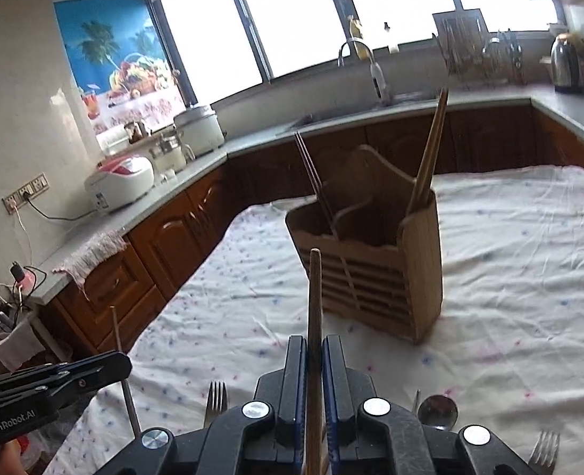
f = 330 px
The depth at the spot at pixel (241, 83) is 216.7 centimeters.
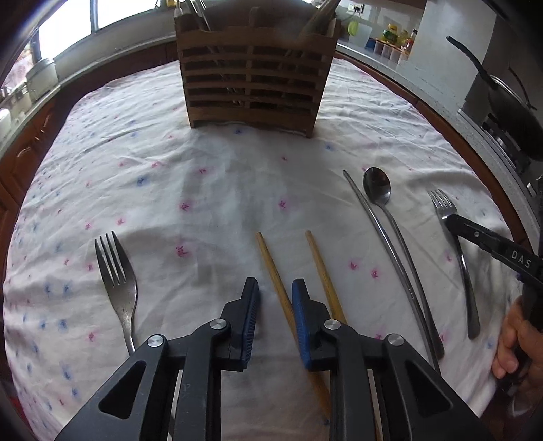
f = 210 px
The depth at the spot at pixel (189, 192) is 15.6 centimeters.
